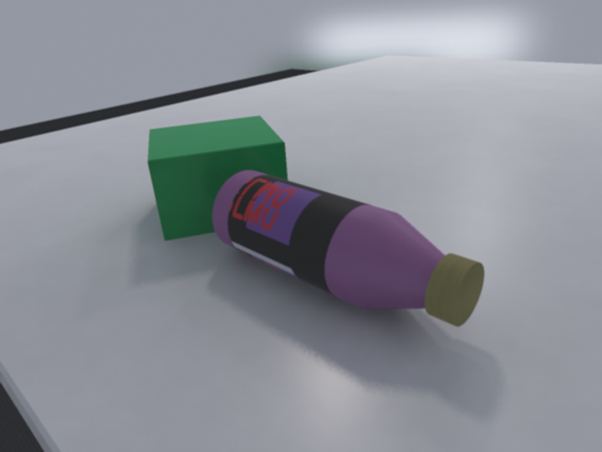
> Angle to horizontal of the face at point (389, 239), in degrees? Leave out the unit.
32
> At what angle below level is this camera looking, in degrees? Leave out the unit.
27
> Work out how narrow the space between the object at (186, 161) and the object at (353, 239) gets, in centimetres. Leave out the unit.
1.3
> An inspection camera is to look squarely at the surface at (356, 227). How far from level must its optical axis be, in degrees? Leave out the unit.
62
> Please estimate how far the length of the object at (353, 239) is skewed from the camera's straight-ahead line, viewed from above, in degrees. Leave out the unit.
45
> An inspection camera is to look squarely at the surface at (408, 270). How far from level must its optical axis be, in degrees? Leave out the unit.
34
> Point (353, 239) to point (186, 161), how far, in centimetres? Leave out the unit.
14.1
